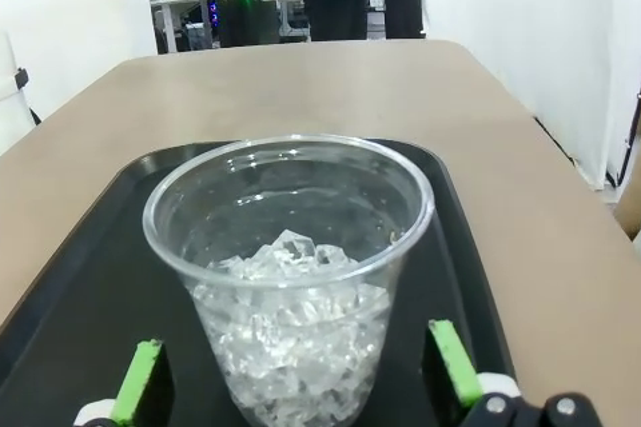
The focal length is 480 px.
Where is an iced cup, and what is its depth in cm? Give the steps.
Pixel: (286, 234)
Endpoints: (227, 386), (315, 134)
Size in pixels = √((315 - 227)² + (386 - 134)²) = 267 px
Actual size ≈ 10.4 cm
Distance from the camera = focal length × actual size / size in pixels = 480 × 10.4 / 267 = 18.7 cm
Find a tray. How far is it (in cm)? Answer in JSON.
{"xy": [104, 296], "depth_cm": 28.0}
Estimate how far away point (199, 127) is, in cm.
49.0
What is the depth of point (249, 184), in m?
0.193
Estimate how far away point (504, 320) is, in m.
0.228
